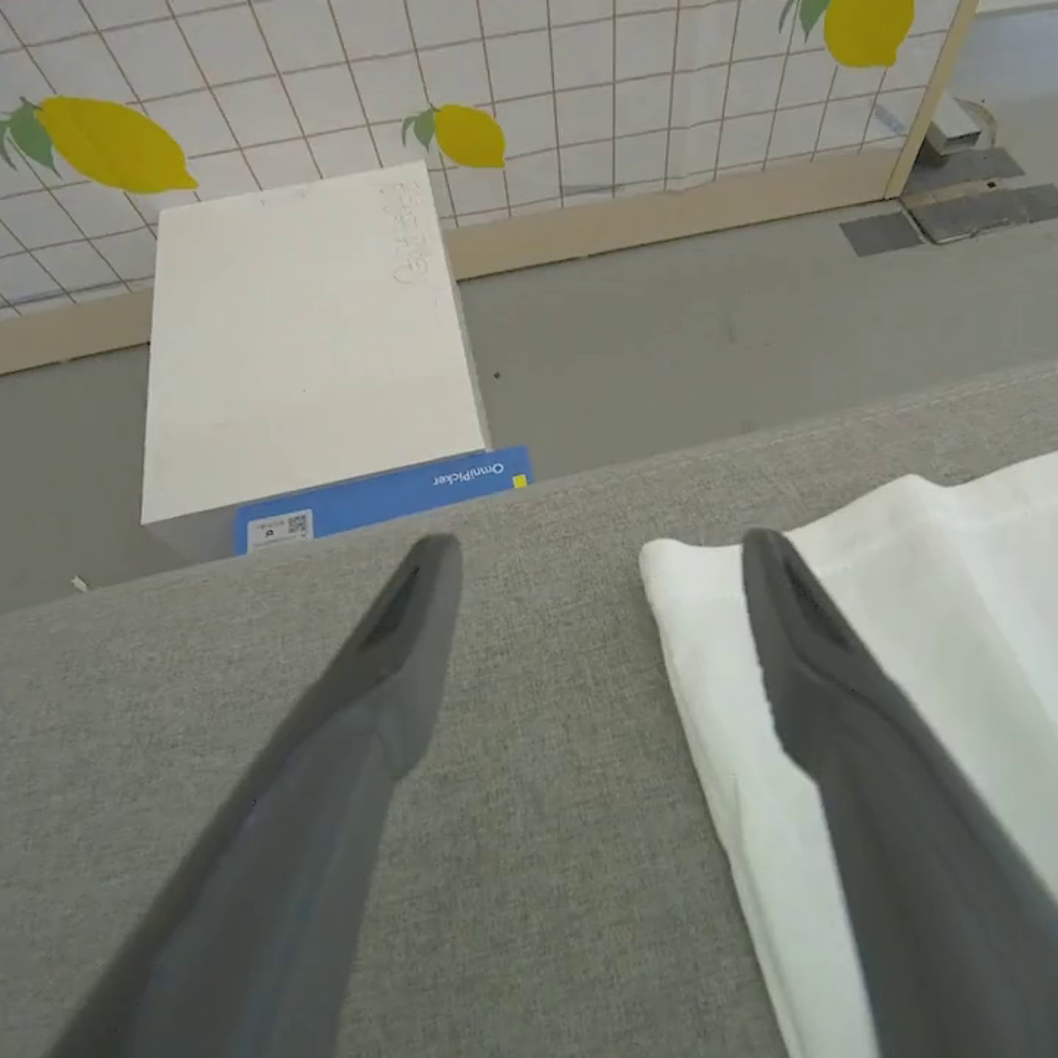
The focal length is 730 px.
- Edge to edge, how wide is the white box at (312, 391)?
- Approximately 22.7 cm.
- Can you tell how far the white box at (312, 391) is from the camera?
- Approximately 50.4 cm.
